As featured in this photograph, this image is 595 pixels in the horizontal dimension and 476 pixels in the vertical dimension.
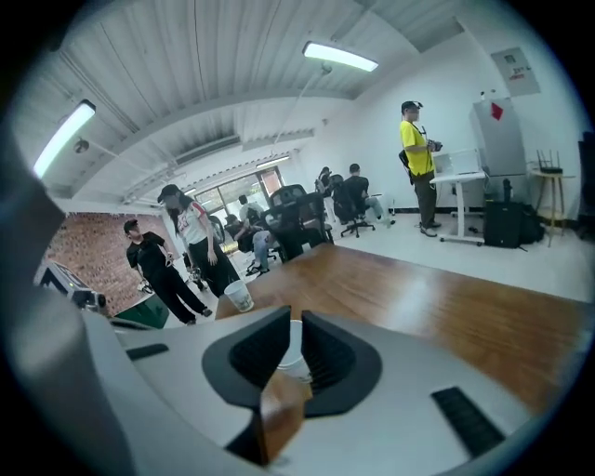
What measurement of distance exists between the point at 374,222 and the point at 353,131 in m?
2.203

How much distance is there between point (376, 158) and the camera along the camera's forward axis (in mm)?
2596

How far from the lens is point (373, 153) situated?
2.592 meters

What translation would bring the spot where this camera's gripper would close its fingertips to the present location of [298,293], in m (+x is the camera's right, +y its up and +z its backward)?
(0.012, -0.129, -0.322)

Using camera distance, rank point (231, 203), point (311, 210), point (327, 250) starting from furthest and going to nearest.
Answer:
point (231, 203), point (311, 210), point (327, 250)

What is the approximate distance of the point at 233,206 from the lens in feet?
15.381

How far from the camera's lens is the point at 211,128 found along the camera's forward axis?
80.82 inches

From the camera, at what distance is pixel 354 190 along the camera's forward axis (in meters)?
2.237

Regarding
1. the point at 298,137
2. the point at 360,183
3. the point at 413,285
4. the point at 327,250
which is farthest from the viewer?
the point at 298,137

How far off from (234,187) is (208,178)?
3.209 feet

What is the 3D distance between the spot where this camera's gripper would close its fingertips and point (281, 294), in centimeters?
38.2

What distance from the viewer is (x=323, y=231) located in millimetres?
1219

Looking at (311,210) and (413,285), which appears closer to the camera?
(413,285)

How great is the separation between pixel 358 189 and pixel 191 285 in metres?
4.590

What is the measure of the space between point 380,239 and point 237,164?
474.8 cm

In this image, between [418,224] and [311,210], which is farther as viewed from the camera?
[418,224]

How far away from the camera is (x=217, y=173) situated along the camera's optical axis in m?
4.235

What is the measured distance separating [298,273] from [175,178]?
12.274 ft

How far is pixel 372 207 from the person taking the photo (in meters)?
2.567

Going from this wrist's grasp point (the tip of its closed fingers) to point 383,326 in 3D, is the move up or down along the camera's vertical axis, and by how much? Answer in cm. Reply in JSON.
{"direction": "down", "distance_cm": 12.2}

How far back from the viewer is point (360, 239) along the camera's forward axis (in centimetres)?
230.9

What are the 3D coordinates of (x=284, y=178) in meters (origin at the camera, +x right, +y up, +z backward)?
(-0.493, 2.141, -4.965)

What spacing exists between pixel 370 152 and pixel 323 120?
1796 millimetres

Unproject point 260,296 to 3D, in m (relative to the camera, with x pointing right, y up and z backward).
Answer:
(-0.135, -0.221, -0.486)

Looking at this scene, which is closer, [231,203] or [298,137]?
[298,137]

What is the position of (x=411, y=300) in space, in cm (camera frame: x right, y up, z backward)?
(24.7, -13.9, -23.7)

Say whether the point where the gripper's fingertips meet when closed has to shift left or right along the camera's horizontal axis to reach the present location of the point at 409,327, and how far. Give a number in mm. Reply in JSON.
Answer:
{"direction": "right", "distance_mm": 213}
